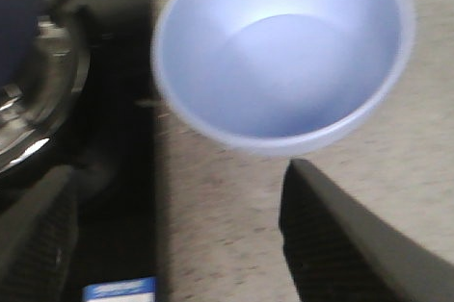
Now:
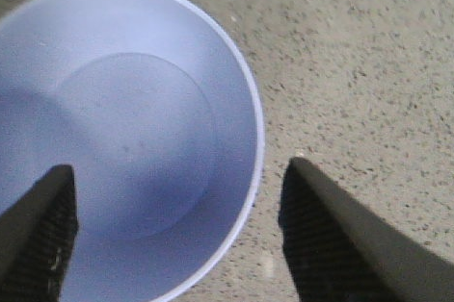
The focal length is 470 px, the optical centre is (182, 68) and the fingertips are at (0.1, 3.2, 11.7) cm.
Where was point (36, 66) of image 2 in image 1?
[227, 7]
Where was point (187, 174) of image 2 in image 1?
[329, 108]
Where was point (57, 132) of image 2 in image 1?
[230, 65]
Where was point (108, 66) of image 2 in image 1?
[279, 21]
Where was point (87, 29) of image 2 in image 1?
out of view
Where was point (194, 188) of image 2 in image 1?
[333, 119]
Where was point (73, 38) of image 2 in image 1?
out of view
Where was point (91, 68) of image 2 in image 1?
[265, 22]
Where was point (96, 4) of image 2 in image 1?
out of view
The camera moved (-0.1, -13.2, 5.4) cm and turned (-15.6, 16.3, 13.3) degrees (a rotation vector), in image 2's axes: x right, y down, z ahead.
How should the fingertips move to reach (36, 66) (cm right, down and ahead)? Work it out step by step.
Same point in image 1: (227, 7)
Lens distortion: small
Corrected for the turn = (227, 7) rotated by (15.6, -16.3, -13.3) degrees = (58, -127)
Parallax in y = -127 - 66 = -193 px
Pixels from centre = -127 - 68 = -195 px
Depth = (focal length * move down - pixels from centre * move ahead) / parallax = (470 * (-13.2) - (-195) * 5.4) / (-193) = (-6204 - (-1053)) / (-193) = -5151 / (-193) = 26.7 cm
Right of the camera = (x - centre x) * depth / focal length = (36 - 182) * 26.7 / 470 = -8.3 cm
Down from the camera = (y - centre y) * depth / focal length = (66 - 68) * 26.7 / 470 = -0.1 cm
Offset = (right, down, depth) - fingertips = (-8.3, -0.1, 26.7) - (0.1, 3.2, 11.7) = (-8.4, -3.3, 15.0) cm
Between the fingers? no
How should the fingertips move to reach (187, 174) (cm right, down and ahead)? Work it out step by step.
Same point in image 1: (329, 108)
Lens distortion: small
Corrected for the turn = (329, 108) rotated by (15.6, -16.3, -13.3) degrees = (183, -39)
Parallax in y = -39 - 174 = -213 px
Pixels from centre = -39 - 68 = -107 px
Depth = (focal length * move down - pixels from centre * move ahead) / parallax = (470 * (-13.2) - (-107) * 5.4) / (-213) = (-6204 - (-577.8)) / (-213) = -5626.2 / (-213) = 26.4 cm
Right of the camera = (x - centre x) * depth / focal length = (187 - 182) * 26.4 / 470 = 0.3 cm
Down from the camera = (y - centre y) * depth / focal length = (174 - 68) * 26.4 / 470 = 6.0 cm
Offset = (right, down, depth) - fingertips = (0.3, 6.0, 26.4) - (0.1, 3.2, 11.7) = (0.2, 2.8, 14.7) cm
Between the fingers? no
